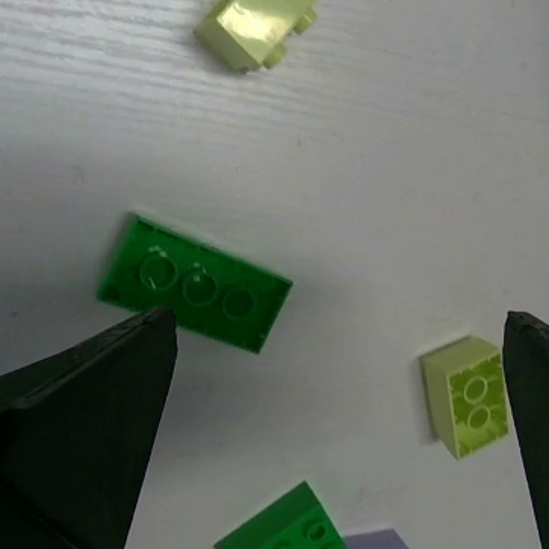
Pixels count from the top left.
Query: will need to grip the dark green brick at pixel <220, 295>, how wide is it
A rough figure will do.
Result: 0.03 m.
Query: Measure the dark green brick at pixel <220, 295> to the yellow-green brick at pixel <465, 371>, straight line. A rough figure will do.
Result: 0.12 m.
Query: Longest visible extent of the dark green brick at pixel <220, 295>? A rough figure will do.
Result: 0.06 m.
